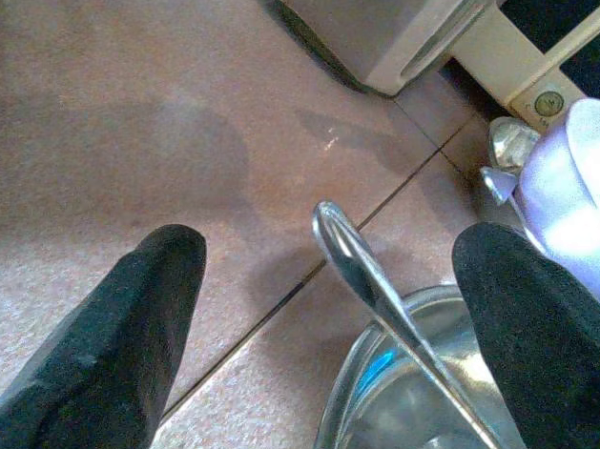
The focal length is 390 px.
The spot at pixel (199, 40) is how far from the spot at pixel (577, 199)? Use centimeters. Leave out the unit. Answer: 20.7
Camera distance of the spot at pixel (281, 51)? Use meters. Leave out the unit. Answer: 0.229
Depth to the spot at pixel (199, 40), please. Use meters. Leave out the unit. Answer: 0.197
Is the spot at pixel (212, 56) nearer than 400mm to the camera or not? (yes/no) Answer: Yes
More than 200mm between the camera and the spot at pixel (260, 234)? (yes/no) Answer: No
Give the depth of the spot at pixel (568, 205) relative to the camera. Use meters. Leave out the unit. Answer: 0.194
